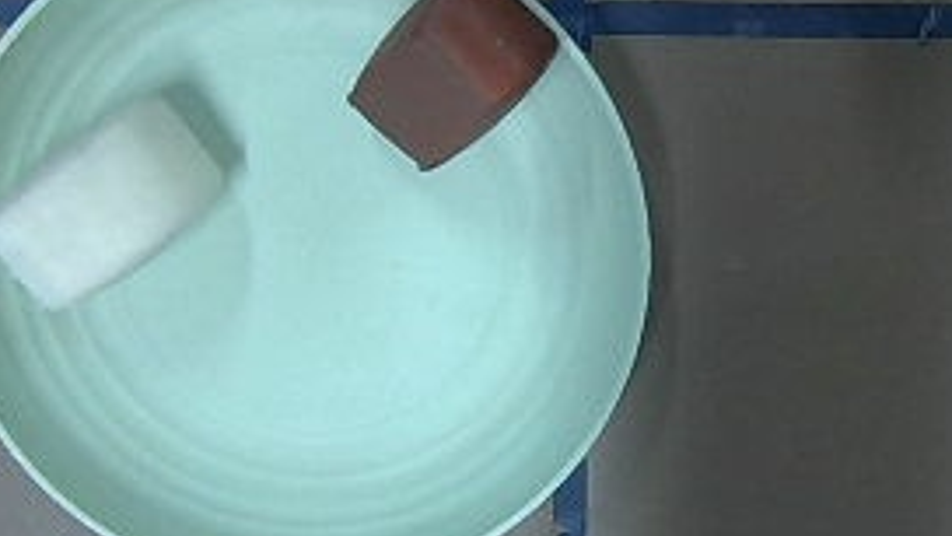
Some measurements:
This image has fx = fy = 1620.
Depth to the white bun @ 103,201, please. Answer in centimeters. 43.6 cm
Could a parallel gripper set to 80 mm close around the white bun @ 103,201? Yep
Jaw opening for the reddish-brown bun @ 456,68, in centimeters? 3.9 cm
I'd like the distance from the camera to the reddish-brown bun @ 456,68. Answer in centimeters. 41.8 cm
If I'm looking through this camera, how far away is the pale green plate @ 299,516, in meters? 0.483 m
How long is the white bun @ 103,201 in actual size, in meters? 0.059 m
